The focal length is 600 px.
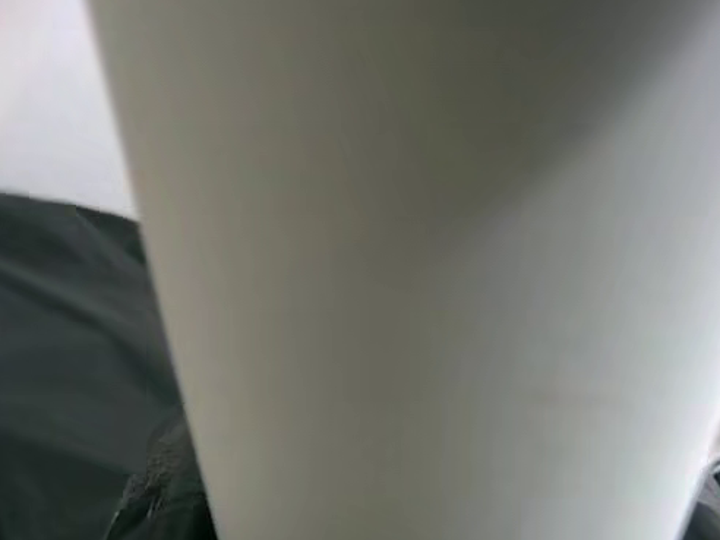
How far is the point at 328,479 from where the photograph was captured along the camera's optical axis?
0.187ft

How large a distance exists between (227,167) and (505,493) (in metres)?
0.038

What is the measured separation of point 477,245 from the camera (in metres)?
0.047

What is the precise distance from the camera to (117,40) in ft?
0.160

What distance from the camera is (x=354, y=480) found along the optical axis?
0.185ft

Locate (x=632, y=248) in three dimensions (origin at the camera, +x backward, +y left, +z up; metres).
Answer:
(-0.048, -0.022, 0.002)

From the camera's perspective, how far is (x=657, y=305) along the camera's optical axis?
0.050 metres

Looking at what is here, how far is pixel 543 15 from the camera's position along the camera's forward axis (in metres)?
0.041

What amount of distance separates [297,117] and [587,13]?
0.070 feet

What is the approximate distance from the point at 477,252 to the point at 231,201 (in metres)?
0.020

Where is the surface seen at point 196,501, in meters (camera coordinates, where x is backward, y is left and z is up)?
(-0.064, 0.018, -0.025)

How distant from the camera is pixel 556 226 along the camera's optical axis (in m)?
0.046

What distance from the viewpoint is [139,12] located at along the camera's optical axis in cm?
4.7

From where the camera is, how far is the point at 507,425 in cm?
5.2

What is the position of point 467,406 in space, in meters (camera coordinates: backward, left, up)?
(-0.052, -0.009, -0.012)
